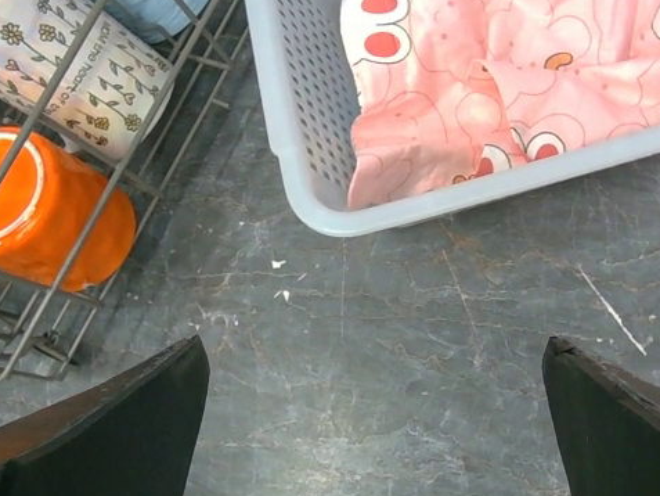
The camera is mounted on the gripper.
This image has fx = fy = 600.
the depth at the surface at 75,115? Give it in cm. Its depth is about 41.3 centimetres.
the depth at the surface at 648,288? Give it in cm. Its depth is about 35.7 centimetres.
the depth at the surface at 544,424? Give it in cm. Its depth is about 35.2 centimetres.
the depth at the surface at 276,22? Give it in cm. Its depth is about 38.1 centimetres.
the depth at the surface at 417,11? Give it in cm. Its depth is about 37.7 centimetres.
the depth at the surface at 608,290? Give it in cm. Its depth is about 36.4 centimetres.
